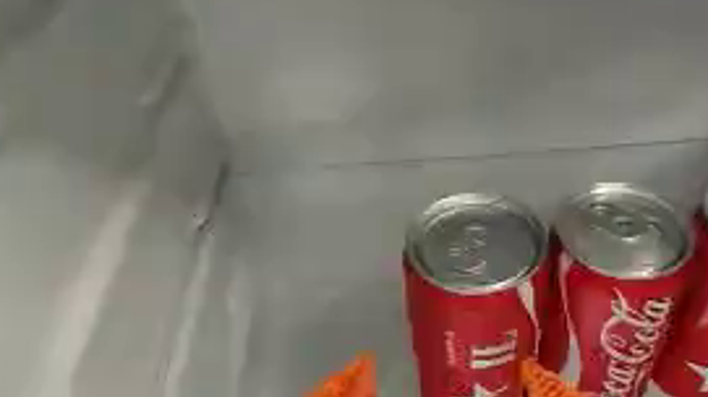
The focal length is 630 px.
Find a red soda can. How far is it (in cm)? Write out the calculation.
Pixel: (471, 244)
Edge pixels: (409, 308), (537, 319)
Size in the image = sqrt((537 - 409)^2 + (319 - 308)^2) = 128 px
Physical size: about 4.9 cm
Depth = focal length * physical size / size in the image = 630 * 4.9 / 128 = 24.1 cm
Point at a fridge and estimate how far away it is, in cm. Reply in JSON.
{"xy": [43, 61], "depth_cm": 23.1}
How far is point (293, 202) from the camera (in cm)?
47.4
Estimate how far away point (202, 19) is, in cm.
37.9
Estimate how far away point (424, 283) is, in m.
0.231
